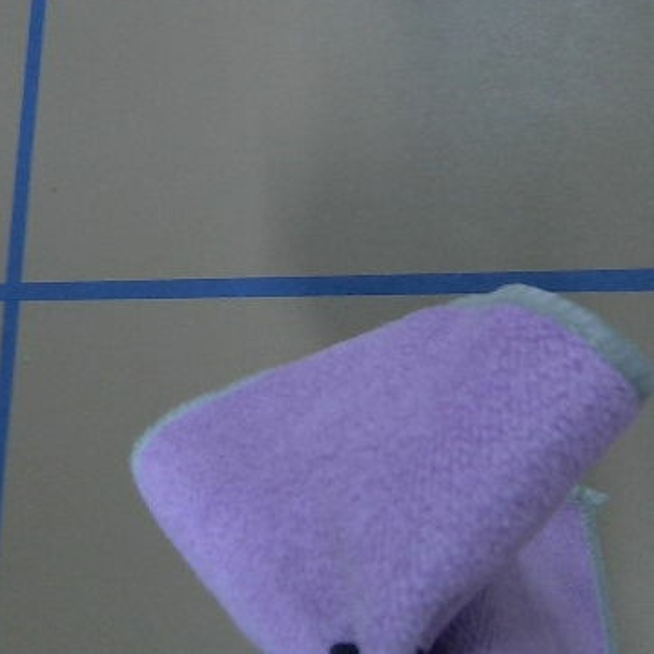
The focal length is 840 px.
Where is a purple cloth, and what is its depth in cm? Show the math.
Position in the image: (350, 492)
Edges: (217, 597), (566, 324)
Size in the image = sqrt((566 - 217)**2 + (597 - 324)**2) = 443 px
Real size ~ 10.3 cm
Depth = focal length * real size / size in the image = 840 * 10.3 / 443 = 19.5 cm
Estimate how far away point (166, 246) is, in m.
0.446
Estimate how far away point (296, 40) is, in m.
0.447
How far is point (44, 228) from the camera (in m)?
0.467
